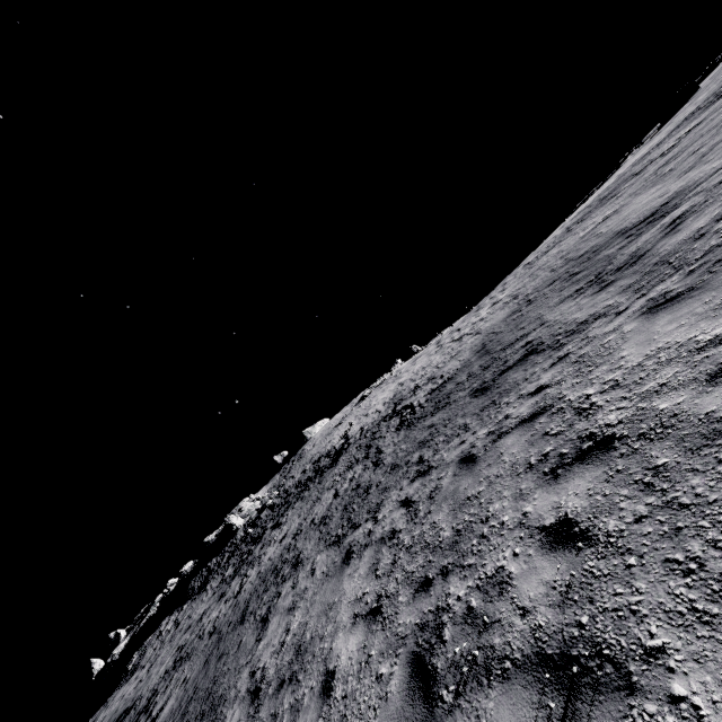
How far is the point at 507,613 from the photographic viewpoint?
313 cm

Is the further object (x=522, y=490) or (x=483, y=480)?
(x=483, y=480)

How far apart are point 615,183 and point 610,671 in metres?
28.2

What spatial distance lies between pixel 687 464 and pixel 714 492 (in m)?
0.37

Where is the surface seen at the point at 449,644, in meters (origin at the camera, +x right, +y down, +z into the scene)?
(0.85, 2.73, 3.47)

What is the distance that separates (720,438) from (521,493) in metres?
2.18

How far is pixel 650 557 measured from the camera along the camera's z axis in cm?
238

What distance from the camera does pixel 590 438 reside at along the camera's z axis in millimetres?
4000

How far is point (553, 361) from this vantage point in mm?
7734

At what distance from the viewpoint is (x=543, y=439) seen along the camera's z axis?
4.96 meters

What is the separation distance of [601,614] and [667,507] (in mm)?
876

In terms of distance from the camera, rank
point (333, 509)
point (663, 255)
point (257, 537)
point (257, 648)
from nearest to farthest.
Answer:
1. point (663, 255)
2. point (257, 648)
3. point (333, 509)
4. point (257, 537)

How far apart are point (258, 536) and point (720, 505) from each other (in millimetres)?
31948

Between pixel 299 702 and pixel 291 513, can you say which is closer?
pixel 299 702

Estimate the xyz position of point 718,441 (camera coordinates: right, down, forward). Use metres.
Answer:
(2.56, 0.58, 2.59)

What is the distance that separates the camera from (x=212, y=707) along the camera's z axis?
340 inches

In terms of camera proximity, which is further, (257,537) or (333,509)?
(257,537)

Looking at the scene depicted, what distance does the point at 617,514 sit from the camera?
2.88 m

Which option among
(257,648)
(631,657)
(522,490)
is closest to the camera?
(631,657)

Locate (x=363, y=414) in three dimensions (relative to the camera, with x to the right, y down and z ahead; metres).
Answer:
(0.28, 5.26, 35.44)

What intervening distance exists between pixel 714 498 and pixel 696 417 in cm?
87

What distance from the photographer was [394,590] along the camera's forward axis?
5512 millimetres

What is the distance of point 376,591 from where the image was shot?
607 cm
